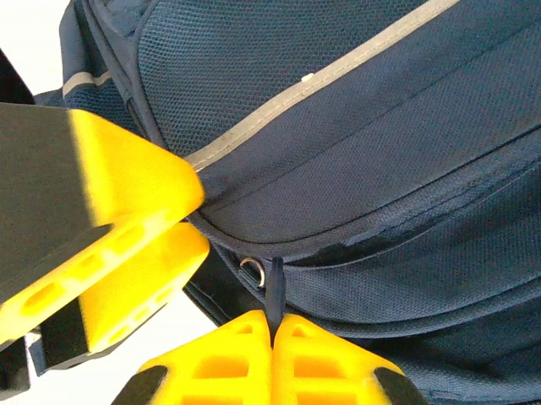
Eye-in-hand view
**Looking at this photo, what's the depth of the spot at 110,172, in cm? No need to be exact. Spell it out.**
eight centimetres

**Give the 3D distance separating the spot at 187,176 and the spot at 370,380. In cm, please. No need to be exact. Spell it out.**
seven centimetres

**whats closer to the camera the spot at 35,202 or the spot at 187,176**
the spot at 35,202

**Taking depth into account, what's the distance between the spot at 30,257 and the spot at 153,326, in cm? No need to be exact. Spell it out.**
nineteen centimetres

